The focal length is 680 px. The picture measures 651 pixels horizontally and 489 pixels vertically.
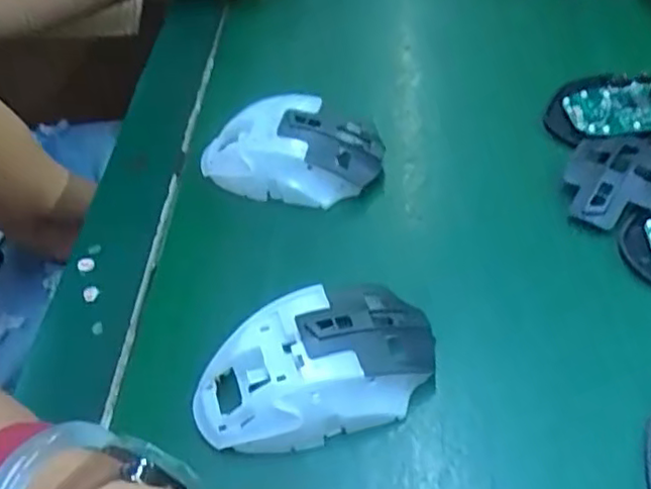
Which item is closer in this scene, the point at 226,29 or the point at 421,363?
the point at 421,363

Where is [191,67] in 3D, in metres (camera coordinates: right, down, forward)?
(-0.141, -0.186, 0.714)

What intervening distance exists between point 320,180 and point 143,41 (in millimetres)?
379

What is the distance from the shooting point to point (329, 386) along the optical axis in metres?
0.298

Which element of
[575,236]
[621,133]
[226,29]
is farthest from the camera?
[226,29]

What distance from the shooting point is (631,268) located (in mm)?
358

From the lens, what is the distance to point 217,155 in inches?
16.76

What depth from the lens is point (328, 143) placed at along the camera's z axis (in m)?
0.409

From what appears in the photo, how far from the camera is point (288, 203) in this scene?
416mm

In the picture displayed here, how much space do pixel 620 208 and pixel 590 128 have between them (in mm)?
68

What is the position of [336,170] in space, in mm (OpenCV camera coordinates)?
(7, -44, 402)

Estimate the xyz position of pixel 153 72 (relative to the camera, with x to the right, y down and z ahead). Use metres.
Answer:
(-0.185, -0.186, 0.733)

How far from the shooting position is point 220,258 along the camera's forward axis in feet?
1.563

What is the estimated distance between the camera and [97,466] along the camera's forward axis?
0.213 metres

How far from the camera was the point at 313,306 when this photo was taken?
0.323 metres

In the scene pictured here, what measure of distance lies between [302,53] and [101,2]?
210mm

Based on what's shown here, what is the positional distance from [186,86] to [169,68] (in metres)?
0.031

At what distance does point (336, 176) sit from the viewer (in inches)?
15.78

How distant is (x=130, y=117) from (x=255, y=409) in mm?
597

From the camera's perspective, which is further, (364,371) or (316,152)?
(316,152)

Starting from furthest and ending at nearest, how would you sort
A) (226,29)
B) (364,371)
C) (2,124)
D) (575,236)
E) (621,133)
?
(226,29)
(2,124)
(621,133)
(575,236)
(364,371)

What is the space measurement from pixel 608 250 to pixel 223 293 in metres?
0.263

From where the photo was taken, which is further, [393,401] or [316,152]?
[316,152]
